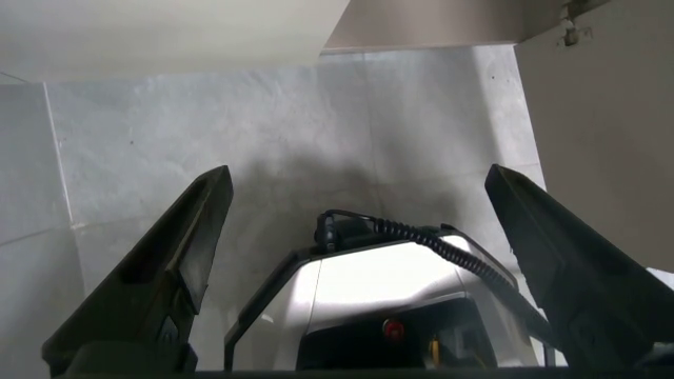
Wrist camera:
camera range to point (x=536, y=158) ... 815mm.
depth at point (x=288, y=350) ... 467mm.
point (x=288, y=350)–point (x=335, y=98) distance ... 464mm.
estimated depth of point (x=532, y=162) ... 811mm.
point (x=422, y=176) z-depth ... 752mm.
further back: point (x=335, y=98) or point (x=645, y=71) ... Point (x=335, y=98).
range to point (x=191, y=75) ... 626mm.
